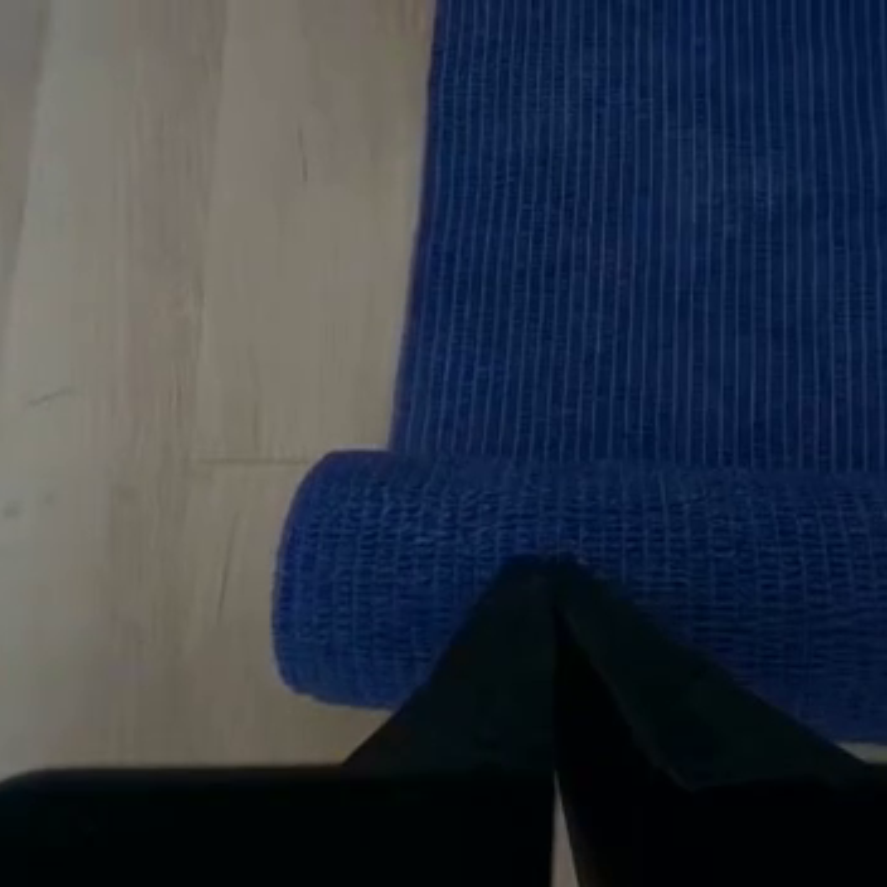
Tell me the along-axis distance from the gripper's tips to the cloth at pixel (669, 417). 0.040 m
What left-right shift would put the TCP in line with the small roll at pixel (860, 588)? right: 0.042 m
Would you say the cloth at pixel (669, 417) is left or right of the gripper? right
